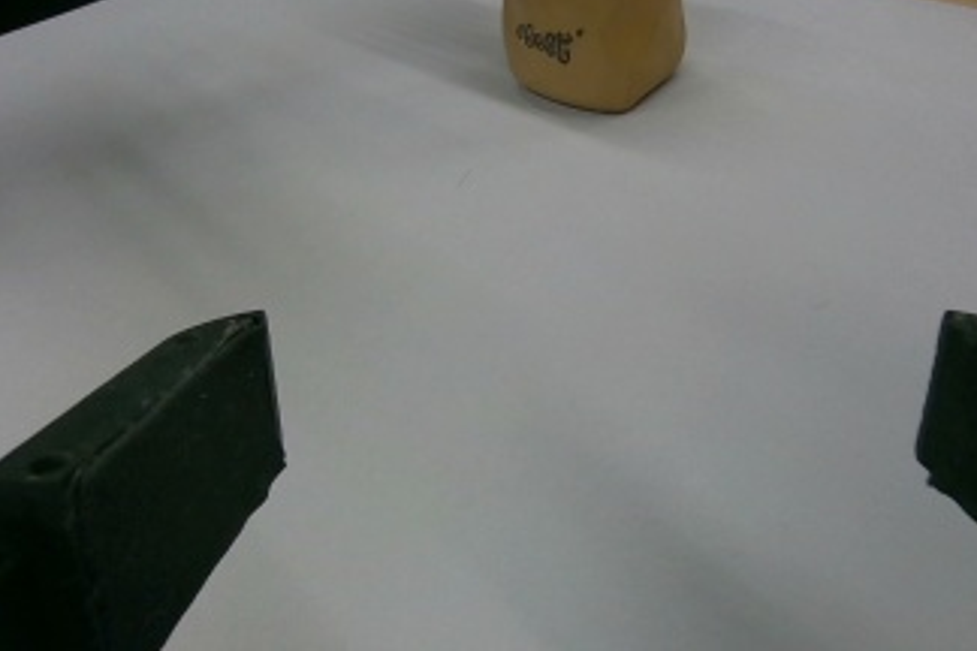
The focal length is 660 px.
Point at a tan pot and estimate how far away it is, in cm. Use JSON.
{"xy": [595, 25], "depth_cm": 26.7}
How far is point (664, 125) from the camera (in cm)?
28.3
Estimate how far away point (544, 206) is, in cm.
25.3
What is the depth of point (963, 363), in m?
0.081
